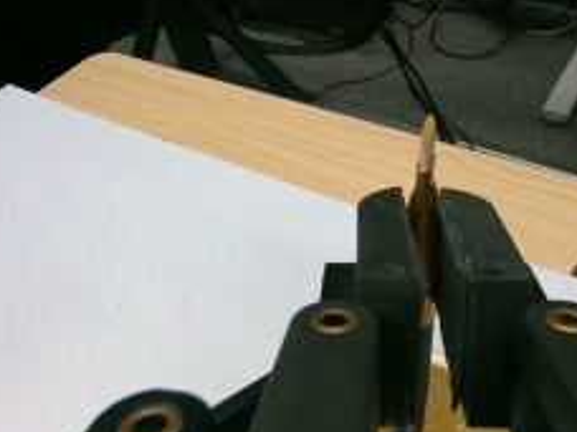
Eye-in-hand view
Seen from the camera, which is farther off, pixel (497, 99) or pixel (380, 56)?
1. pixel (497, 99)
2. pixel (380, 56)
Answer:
2
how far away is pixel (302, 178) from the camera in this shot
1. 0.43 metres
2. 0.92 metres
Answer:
1
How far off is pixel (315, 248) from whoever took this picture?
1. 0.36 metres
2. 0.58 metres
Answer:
1
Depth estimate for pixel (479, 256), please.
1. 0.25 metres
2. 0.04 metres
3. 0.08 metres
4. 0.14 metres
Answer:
3
